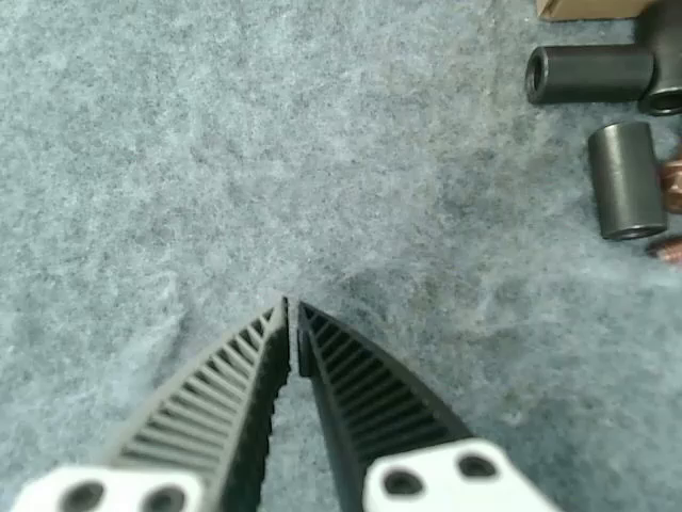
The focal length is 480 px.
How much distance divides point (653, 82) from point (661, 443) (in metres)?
0.115

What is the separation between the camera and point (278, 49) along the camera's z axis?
0.617 feet

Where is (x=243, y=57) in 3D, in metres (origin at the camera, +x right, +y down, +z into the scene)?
(-0.038, -0.079, 0.189)

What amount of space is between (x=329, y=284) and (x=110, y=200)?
0.089 meters

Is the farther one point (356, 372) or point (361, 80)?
point (361, 80)

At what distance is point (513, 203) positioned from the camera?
0.543ft

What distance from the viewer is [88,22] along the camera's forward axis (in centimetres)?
20.0

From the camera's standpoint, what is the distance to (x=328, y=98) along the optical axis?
0.181m

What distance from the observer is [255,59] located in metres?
0.188

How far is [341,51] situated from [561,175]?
0.305ft

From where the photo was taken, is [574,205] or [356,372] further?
[574,205]

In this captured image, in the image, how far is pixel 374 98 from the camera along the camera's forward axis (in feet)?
0.587

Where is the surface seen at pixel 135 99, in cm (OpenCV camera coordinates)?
(-8.0, -6.3, 18.9)

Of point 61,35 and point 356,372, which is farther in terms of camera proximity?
point 61,35

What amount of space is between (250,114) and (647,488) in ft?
0.591

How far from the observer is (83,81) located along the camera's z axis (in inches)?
7.62

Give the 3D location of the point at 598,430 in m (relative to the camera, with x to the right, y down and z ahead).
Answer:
(0.079, 0.052, 0.147)

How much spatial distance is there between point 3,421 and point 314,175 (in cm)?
13.6

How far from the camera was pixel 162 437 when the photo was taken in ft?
0.281

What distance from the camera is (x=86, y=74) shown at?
0.637 ft

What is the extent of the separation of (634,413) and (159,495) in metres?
0.140
